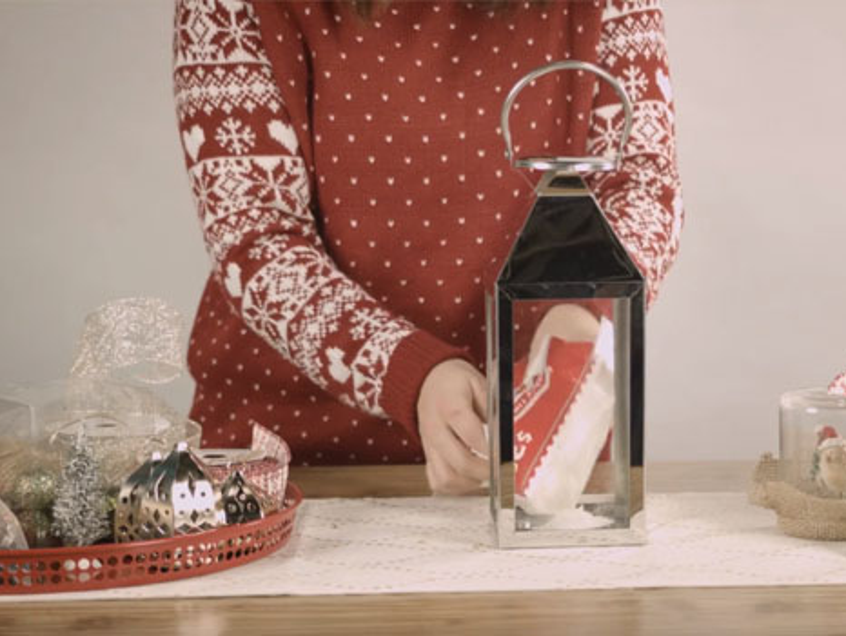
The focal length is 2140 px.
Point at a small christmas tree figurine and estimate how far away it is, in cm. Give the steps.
Location: (80, 500)
Opposite edges: (80, 544), (82, 438)
Span in the image = sqrt((82 - 80)^2 + (544 - 438)^2) = 106 px
True span ≈ 9.1 cm
Distance from the camera = focal length * true span / span in the image = 2140 * 9.1 / 106 = 183.7 cm
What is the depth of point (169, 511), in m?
1.832
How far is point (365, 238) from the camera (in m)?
2.619
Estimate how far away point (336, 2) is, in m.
2.578
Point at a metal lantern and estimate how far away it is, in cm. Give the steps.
Location: (570, 362)
Opposite edges: (567, 60), (567, 544)
Span in the image = 544 - 60 = 484 px
True span ≈ 42.9 cm
Distance from the camera = focal length * true span / span in the image = 2140 * 42.9 / 484 = 189.7 cm
